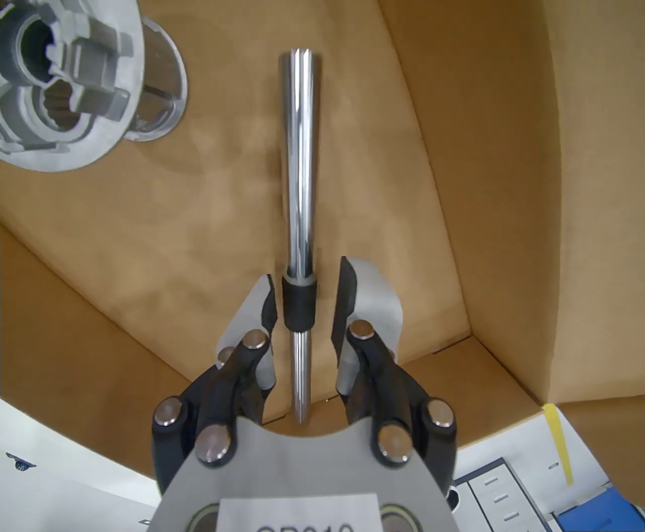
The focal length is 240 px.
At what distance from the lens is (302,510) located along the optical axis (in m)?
0.047

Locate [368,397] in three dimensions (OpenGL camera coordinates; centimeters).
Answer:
(1.5, -4.0, -7.3)

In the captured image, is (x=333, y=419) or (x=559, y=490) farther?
(x=559, y=490)

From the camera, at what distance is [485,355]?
0.515 ft

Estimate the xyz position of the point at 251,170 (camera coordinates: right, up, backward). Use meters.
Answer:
(-0.031, 0.044, -0.108)

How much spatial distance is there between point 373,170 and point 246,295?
0.096 metres

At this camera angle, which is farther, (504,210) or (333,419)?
(333,419)

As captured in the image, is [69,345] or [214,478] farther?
[69,345]

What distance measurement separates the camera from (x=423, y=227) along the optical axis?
0.421 ft

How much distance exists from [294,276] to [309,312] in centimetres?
2.0

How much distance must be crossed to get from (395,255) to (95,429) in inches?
6.97

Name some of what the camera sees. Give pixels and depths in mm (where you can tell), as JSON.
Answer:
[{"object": "grey metal hub", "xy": [56, 85]}, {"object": "chrome rod", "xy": [299, 151], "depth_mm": 85}]

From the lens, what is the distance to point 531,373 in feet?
0.389

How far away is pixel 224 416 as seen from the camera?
2.49 inches

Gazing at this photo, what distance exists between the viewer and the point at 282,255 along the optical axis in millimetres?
129

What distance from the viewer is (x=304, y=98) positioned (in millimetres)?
77

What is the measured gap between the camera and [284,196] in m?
0.096

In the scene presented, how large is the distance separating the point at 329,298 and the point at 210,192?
8.6 cm
